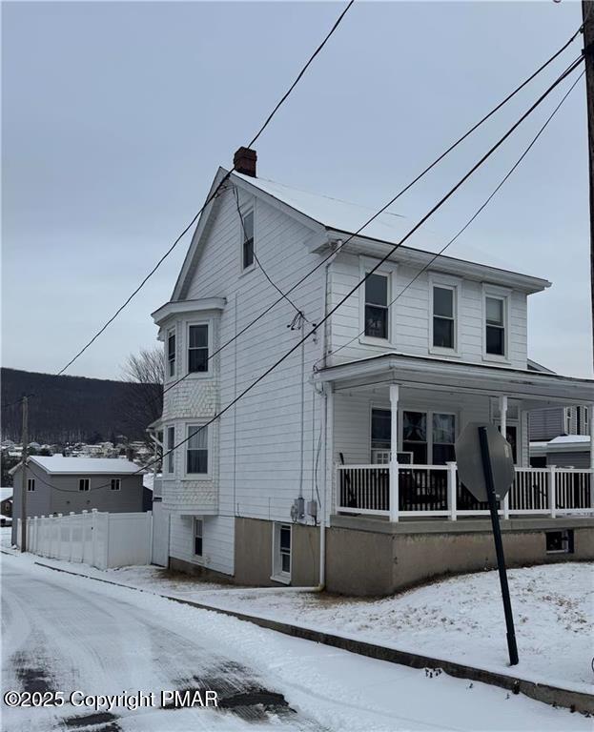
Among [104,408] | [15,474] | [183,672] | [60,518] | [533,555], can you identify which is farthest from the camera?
[104,408]

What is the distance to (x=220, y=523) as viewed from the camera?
806 inches

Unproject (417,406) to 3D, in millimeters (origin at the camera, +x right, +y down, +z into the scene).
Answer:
(2711, 914, 17234)

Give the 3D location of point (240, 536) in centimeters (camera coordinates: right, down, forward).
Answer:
(-142, 429, 1925)

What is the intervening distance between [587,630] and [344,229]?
32.1 ft

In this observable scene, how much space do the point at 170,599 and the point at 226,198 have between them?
38.9 ft

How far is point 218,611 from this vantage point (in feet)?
38.4

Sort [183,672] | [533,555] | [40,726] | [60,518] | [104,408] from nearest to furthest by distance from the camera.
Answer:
1. [40,726]
2. [183,672]
3. [533,555]
4. [60,518]
5. [104,408]

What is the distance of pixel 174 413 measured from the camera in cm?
2125

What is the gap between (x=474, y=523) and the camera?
1418 centimetres

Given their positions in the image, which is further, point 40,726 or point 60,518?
point 60,518

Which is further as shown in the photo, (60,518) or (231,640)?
(60,518)

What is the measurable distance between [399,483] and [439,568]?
5.46ft

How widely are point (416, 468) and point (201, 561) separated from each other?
9.39 m

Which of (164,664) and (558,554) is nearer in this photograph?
(164,664)

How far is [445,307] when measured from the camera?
17.8m

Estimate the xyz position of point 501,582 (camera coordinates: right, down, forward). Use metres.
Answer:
(2.03, 2.15, 7.57)

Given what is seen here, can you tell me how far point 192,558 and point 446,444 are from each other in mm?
8515

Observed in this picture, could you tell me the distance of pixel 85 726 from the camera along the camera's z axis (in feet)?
20.9

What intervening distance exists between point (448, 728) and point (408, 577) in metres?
7.15

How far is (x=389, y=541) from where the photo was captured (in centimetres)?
1322

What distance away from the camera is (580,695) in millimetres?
6379

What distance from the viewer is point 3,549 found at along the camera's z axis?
40.9 meters
